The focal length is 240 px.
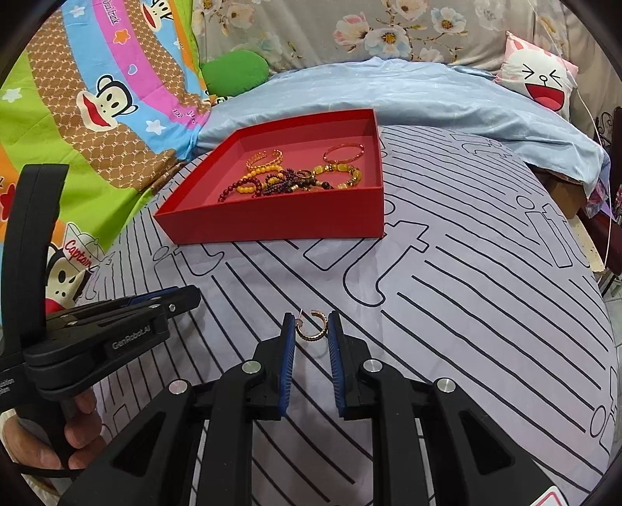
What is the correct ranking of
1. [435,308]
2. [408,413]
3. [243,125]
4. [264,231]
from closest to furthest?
[408,413] < [435,308] < [264,231] < [243,125]

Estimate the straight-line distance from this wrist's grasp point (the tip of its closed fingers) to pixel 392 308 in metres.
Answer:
0.061

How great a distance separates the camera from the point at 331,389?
132 mm

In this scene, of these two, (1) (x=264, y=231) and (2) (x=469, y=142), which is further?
(2) (x=469, y=142)

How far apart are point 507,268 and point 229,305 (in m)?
0.232

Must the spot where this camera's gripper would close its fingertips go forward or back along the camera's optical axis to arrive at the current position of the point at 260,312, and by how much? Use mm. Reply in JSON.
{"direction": "forward", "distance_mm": 50}

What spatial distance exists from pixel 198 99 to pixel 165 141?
0.290 m

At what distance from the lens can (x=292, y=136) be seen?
36.3 cm

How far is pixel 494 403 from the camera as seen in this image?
95 mm

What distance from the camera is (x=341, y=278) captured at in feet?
0.598

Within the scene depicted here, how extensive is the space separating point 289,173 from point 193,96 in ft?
2.347

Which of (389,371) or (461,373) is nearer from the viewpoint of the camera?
(389,371)

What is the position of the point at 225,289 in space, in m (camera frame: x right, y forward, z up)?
(-0.076, 0.201, -0.024)

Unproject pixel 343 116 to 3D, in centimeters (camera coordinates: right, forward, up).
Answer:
(4.8, 32.6, 22.6)

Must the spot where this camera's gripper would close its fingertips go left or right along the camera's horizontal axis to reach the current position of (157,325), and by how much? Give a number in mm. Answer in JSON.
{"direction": "left", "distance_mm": 79}

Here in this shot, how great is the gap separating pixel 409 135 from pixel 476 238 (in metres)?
0.237

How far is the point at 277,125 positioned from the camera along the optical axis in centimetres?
35.3

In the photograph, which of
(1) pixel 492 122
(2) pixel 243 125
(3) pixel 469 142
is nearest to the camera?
(3) pixel 469 142

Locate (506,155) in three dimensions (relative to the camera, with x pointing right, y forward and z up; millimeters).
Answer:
(305, 259, 167)

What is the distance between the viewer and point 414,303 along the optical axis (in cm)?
15.4

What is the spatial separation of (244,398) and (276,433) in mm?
87

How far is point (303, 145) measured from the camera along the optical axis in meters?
0.360

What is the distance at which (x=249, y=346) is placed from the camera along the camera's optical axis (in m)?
0.162

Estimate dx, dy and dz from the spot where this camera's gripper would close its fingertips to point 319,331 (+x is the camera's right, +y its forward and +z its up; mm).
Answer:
(4, 29, -10)

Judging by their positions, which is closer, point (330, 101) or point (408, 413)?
point (408, 413)

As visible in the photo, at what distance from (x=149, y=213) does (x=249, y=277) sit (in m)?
0.291

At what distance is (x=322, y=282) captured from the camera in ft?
0.602
